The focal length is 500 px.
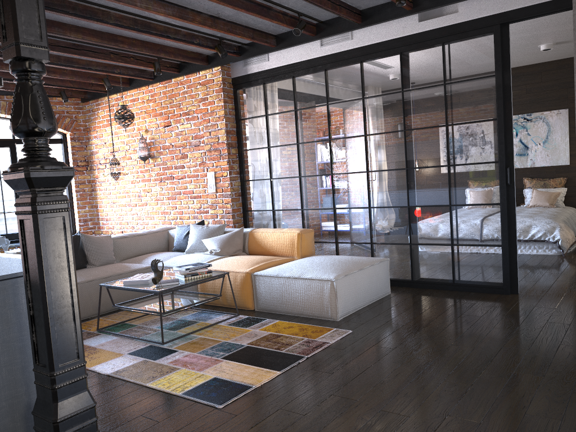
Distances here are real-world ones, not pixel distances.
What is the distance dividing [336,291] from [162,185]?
12.0ft

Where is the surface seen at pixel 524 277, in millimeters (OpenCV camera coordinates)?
(2420, 597, 5104)

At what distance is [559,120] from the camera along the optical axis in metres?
7.78

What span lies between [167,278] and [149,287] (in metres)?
0.34

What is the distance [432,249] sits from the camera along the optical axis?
15.9ft

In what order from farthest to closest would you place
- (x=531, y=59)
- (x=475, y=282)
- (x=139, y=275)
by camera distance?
(x=531, y=59), (x=475, y=282), (x=139, y=275)

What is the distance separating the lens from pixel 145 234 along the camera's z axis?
610 centimetres

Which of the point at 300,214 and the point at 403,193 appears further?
the point at 300,214

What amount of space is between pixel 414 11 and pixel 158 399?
12.5ft

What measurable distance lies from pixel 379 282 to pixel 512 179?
58.2 inches

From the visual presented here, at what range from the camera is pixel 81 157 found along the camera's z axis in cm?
771

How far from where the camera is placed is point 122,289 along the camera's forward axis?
4.01 meters

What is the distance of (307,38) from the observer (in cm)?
515

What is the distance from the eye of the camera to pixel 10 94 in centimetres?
711

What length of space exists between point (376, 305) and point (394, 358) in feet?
4.26

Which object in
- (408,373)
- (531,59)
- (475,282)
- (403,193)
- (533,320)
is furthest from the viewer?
(531,59)

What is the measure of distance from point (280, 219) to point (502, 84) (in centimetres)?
277

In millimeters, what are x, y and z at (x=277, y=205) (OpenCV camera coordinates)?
(-130, -169, 5926)

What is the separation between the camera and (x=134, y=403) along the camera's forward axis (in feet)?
8.98

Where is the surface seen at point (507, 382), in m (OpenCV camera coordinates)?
(1.17, 0.87, 2.66)

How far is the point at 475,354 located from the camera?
310 cm

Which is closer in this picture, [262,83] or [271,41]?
[271,41]
